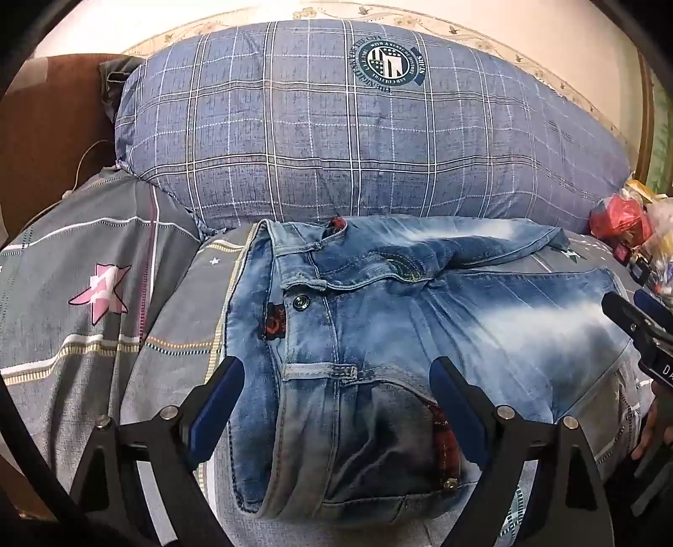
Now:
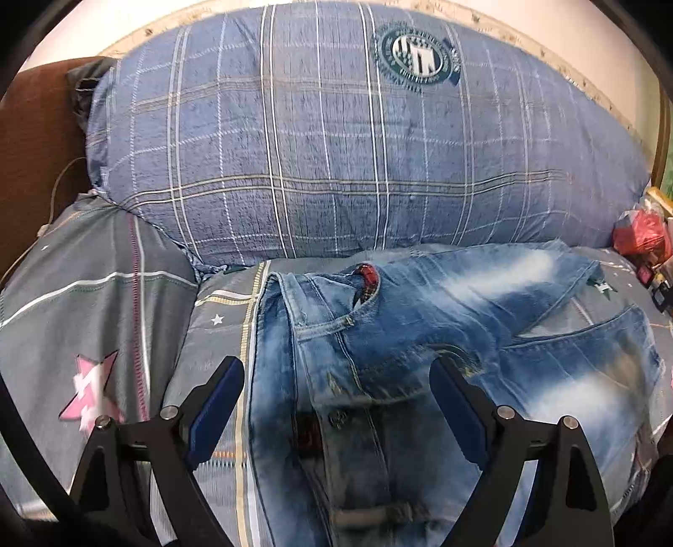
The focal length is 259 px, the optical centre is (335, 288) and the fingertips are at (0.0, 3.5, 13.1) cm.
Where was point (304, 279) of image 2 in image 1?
[287, 224]
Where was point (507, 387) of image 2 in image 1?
[457, 301]
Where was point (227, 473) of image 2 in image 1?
[202, 358]
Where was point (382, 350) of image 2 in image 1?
[341, 261]
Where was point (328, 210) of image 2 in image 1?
[311, 182]
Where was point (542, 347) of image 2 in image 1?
[494, 278]
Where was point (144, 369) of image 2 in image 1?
[150, 283]
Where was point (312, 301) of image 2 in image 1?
[291, 235]
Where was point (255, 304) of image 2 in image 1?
[246, 248]
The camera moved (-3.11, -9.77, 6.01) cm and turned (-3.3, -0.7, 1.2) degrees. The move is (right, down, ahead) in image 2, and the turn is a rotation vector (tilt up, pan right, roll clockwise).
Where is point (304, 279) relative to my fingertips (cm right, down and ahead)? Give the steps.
In image 1: (287, 224)
Lens distortion: small
Corrected for the turn = (287, 224) rotated by (3.3, 0.7, -1.2) degrees = (288, 209)
Disparity in y = 209 − 279 = -70 px
Pixels from centre = 209 − 288 = -79 px
Depth = (focal length × move down − pixels from centre × move ahead) ÷ disparity = (259 × (-9.77) − (-79) × 6.01) ÷ (-70) = (-2530.43 − (-474.79)) ÷ (-70) = -2055.64 ÷ (-70) = 29.4 cm
Right of the camera = (x − centre x) × depth ÷ focal length = (304 − 335) × 29.4 ÷ 259 = -3.5 cm
Down from the camera = (y − centre y) × depth ÷ focal length = (279 − 288) × 29.4 ÷ 259 = -1.0 cm
Offset = (right, down, depth) − fingertips = (-3.5, -1.0, 29.4) − (0.0, 3.5, 13.1) = (-3.5, -4.5, 16.3) cm
Between the fingers? no
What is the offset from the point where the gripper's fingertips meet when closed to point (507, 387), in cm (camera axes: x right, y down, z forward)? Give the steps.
In image 1: (457, 301)
Lens distortion: too large to triangulate
Depth ≈ 19.0 cm
Right of the camera ≈ 16.0 cm
Down from the camera ≈ 9.2 cm
Offset = (right, down, depth) − fingertips = (16.0, 9.2, 19.0) − (0.0, 3.5, 13.1) = (16.0, 5.7, 5.9) cm
Between the fingers? no
